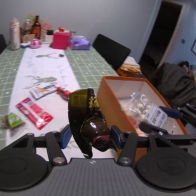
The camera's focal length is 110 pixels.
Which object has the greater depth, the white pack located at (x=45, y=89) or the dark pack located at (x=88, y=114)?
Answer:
the white pack
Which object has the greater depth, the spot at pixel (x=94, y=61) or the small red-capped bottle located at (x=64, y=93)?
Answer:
the spot at pixel (x=94, y=61)
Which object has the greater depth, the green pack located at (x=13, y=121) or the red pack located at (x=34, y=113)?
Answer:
the red pack
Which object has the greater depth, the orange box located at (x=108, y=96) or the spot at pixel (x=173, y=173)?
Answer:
the orange box located at (x=108, y=96)
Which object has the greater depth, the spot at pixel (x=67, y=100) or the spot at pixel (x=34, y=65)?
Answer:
the spot at pixel (x=34, y=65)
